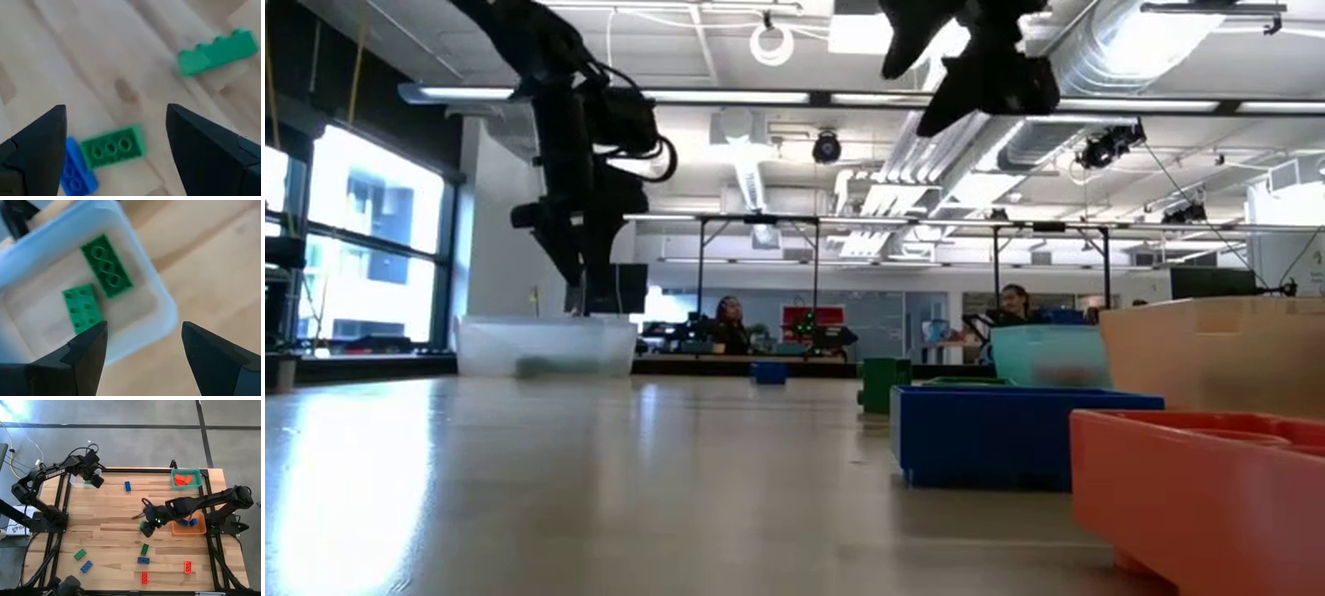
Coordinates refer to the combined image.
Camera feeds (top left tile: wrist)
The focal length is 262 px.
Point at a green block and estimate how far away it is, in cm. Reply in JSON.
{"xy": [218, 52], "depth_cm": 22.6}
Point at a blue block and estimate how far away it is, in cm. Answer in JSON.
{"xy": [78, 170], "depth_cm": 28.9}
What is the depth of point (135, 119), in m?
0.284
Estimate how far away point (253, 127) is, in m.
0.240
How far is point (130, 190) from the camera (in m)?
0.284
